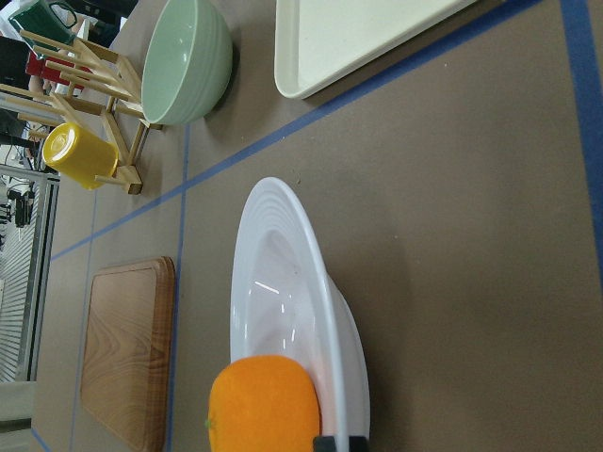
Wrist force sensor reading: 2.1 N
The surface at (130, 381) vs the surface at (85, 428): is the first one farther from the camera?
no
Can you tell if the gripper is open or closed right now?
It looks closed.
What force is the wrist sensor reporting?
2.1 N
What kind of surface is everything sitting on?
A brown tabletop marked with blue lines.
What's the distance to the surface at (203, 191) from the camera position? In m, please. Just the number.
0.452
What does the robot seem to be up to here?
It seems to be handling a white bowl with a rounded orange object in it.
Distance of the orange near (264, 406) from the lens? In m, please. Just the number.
0.205
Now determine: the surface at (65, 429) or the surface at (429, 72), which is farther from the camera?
surface at (65, 429)
